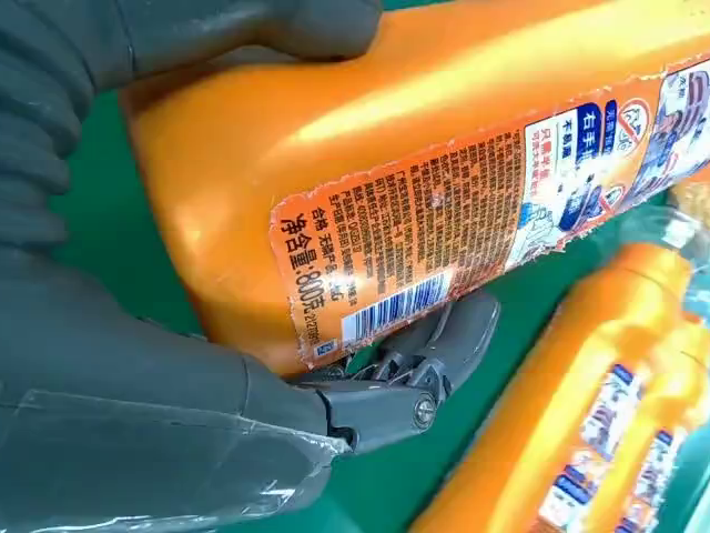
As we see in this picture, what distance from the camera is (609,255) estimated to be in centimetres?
34.5

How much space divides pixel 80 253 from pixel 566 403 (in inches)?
9.92

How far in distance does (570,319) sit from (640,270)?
5.8 cm

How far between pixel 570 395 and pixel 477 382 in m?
0.057

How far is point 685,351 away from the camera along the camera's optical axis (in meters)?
0.344

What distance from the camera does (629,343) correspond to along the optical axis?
278 millimetres

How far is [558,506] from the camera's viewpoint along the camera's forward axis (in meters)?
0.262

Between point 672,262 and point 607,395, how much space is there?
0.334 feet

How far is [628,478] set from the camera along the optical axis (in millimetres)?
322

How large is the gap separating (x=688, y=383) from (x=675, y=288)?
0.092 m

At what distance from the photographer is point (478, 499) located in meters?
0.258

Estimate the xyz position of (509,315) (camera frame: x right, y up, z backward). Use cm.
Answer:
(10.0, -3.2, -30.4)

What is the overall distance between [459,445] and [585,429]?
0.258 ft

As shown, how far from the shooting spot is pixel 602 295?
0.950 ft

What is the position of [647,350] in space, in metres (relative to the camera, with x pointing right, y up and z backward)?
(0.180, -0.052, -0.280)

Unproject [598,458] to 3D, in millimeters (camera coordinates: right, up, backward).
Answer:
(146, -115, -274)

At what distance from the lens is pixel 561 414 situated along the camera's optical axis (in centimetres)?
26.7

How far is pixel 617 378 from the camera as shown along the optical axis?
0.910 feet
